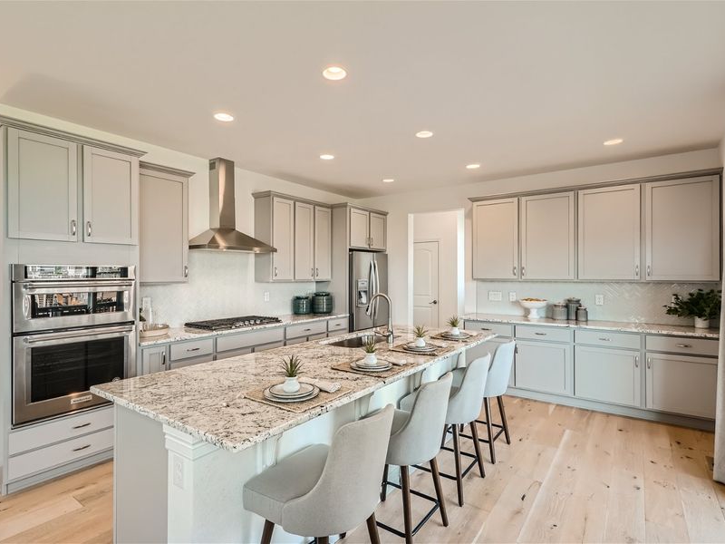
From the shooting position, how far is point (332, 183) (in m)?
5.39

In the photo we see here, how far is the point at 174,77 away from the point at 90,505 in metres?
2.67

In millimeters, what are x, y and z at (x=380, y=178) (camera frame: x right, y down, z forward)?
(223, -1195, 5090)

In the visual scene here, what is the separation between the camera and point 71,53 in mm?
2154

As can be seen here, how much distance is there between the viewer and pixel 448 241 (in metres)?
7.40

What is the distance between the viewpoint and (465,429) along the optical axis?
364 cm

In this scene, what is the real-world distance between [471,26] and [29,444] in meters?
3.64

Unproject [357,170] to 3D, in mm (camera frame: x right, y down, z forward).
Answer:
(-62, -1194, 4715)

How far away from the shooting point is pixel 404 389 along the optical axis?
2.71m

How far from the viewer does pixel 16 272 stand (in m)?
2.53

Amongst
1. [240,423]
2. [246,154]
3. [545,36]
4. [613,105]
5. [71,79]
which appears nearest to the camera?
[240,423]

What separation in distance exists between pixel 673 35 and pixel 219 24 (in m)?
2.28

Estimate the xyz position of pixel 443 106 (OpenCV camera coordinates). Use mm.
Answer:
(583, -1192, 2886)

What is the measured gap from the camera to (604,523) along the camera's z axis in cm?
228

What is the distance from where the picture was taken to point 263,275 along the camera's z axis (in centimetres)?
468

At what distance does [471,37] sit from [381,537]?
8.74 feet

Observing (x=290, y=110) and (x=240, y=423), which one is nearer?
(x=240, y=423)

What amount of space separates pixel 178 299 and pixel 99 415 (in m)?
1.30

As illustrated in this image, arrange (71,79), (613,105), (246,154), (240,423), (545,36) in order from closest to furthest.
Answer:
(240,423)
(545,36)
(71,79)
(613,105)
(246,154)

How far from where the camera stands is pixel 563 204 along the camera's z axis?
4.52 meters

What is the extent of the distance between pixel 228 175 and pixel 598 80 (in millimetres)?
3387

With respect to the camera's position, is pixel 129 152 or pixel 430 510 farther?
pixel 129 152

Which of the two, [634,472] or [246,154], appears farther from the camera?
[246,154]
